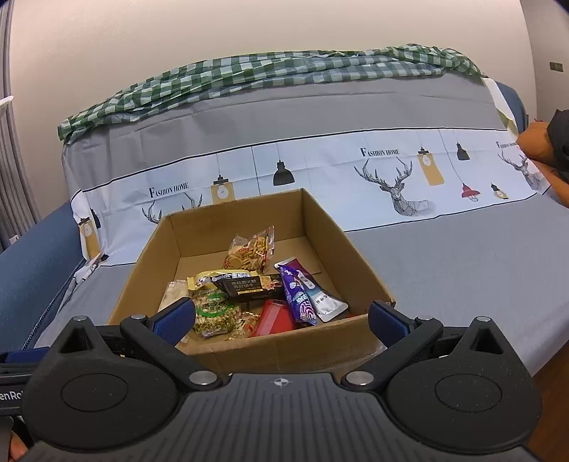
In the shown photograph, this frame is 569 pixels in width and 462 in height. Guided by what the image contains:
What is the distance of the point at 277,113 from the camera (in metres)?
0.688

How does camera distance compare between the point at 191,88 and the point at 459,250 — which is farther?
the point at 191,88

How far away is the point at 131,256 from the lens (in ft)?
2.016

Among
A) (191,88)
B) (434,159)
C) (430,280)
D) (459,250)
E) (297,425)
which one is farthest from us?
(434,159)

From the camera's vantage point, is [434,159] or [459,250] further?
[434,159]

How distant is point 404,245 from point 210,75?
686 mm

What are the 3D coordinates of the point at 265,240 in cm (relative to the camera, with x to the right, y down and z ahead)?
(-2.8, 0.3, 46.1)

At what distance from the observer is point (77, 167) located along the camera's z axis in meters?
0.607

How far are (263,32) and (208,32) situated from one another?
0.194m

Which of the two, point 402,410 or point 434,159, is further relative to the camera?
point 434,159

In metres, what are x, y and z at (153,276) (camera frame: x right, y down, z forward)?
(-0.204, 0.060, 0.384)

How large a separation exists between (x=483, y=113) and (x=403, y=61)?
399mm

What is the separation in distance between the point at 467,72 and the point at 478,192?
1.818 feet

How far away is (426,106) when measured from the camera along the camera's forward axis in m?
0.722

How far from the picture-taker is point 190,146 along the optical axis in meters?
0.678

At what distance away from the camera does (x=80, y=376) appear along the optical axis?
46mm

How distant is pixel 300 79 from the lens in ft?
2.212

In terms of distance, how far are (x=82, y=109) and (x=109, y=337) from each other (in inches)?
42.41

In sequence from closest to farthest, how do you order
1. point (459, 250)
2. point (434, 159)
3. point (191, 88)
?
point (459, 250) < point (191, 88) < point (434, 159)

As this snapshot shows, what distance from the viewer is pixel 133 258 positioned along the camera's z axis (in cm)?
60.8

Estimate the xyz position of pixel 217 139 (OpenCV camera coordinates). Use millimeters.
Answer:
(-177, -273, 683)

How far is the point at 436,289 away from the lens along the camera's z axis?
386 millimetres

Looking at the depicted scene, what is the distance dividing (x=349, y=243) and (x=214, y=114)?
570mm
